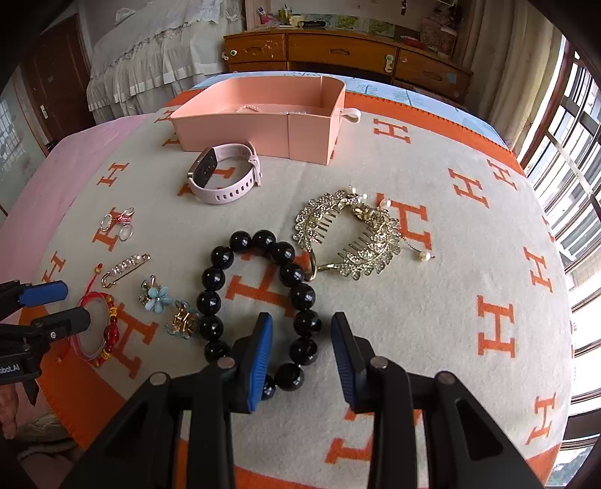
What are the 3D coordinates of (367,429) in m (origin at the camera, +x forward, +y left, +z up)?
(0.097, -0.036, -0.094)

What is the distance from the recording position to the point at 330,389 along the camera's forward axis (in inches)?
4.33

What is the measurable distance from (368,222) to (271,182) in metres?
0.087

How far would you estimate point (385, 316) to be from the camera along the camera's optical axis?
0.129 meters

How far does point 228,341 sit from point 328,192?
0.432 ft

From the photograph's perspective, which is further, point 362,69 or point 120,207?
point 362,69

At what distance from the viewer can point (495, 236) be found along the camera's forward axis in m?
0.159

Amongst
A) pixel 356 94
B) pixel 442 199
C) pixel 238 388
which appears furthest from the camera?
pixel 356 94

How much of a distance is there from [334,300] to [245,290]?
0.055 meters

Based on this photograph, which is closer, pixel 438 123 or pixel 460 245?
pixel 460 245

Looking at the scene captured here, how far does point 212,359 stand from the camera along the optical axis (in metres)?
0.109

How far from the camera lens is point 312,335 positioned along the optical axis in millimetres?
119

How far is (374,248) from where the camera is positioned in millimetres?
139

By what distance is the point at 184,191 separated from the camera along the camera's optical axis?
7.23 inches

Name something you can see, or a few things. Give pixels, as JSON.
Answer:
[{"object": "black bead bracelet", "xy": [259, 301]}]

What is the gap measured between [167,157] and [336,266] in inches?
9.03

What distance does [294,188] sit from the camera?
0.180 metres

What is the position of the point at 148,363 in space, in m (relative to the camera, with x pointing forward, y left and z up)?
(0.113, 0.099, -0.067)
